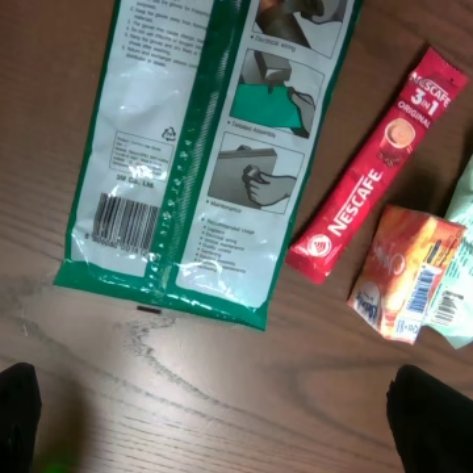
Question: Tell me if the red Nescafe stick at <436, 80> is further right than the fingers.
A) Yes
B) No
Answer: A

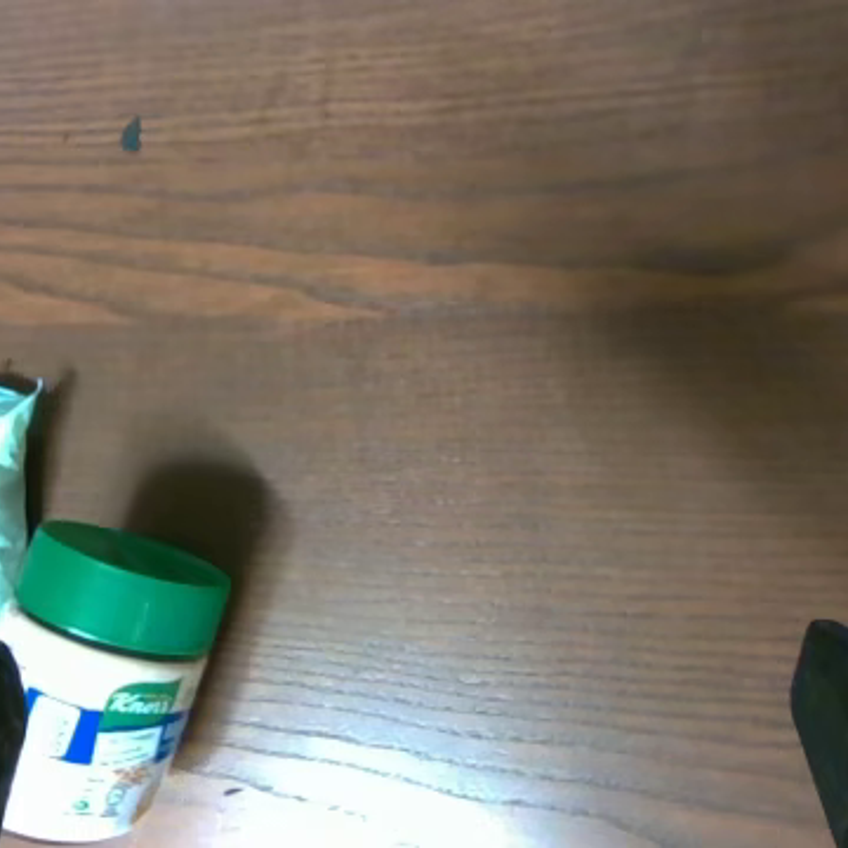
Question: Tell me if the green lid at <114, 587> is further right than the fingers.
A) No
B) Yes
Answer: A

